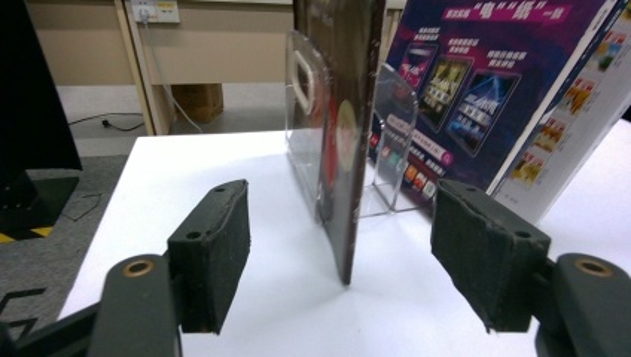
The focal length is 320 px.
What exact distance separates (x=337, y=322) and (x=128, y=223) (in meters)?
0.206

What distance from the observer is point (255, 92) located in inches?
92.33

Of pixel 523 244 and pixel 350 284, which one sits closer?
pixel 523 244

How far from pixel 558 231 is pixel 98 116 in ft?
7.194

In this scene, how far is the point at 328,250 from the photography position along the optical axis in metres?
0.283

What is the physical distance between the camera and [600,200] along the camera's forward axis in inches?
14.55

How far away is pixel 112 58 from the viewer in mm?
1365

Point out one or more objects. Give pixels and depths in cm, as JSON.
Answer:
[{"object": "purple cover", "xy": [478, 89], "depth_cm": 27.4}]

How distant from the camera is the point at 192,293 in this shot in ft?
0.233

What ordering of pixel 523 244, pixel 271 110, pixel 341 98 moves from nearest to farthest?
pixel 523 244 < pixel 341 98 < pixel 271 110

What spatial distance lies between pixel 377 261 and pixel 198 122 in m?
1.825

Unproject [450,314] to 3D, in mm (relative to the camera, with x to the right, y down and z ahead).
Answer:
(101, 101, 239)

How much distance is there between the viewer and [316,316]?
23.2cm

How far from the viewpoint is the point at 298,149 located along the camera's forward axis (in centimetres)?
34.3

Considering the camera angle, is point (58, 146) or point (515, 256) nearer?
point (515, 256)

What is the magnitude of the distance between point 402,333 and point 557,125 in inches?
8.96

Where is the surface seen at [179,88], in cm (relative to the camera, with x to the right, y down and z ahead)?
(-75.5, -50.5, 179.3)

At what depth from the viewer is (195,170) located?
367 millimetres
